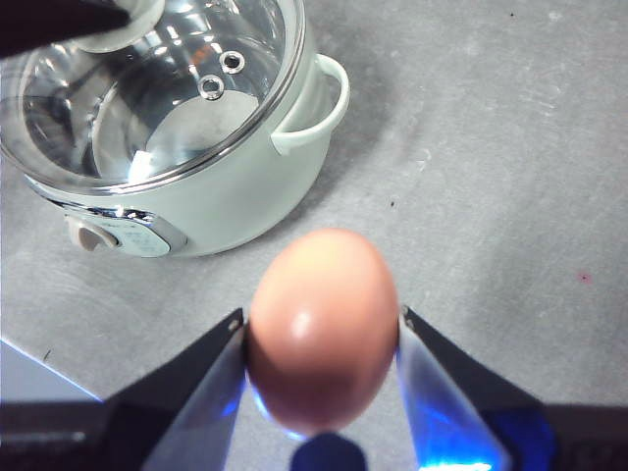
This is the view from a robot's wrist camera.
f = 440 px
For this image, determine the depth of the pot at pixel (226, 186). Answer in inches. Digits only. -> 11.7
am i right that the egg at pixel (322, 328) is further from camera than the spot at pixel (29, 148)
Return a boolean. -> false
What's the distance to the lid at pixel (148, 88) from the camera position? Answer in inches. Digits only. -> 16.8
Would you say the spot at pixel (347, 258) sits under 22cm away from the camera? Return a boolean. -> true
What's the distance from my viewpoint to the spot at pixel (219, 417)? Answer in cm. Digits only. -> 9.9
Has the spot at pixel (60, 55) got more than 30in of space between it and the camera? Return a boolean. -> false
